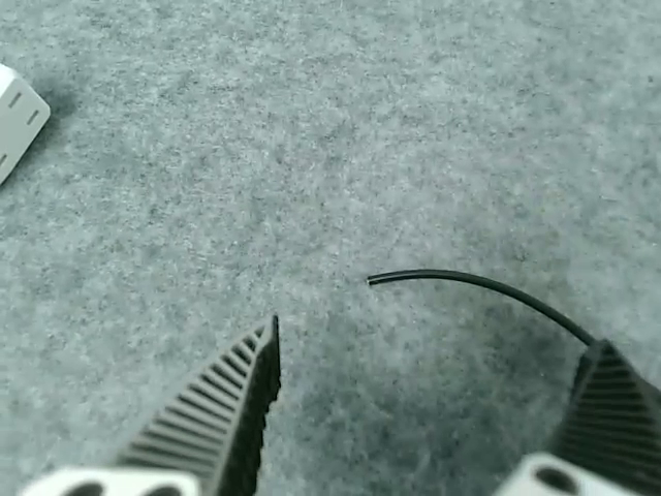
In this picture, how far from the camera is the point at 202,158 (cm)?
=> Around 19.5 cm
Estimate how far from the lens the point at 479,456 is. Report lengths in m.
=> Around 0.151 m
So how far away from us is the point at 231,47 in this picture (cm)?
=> Around 21.9 cm
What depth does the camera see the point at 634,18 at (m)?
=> Around 0.232 m
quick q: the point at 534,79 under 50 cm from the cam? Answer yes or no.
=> Yes
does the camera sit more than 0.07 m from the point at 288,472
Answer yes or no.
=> Yes
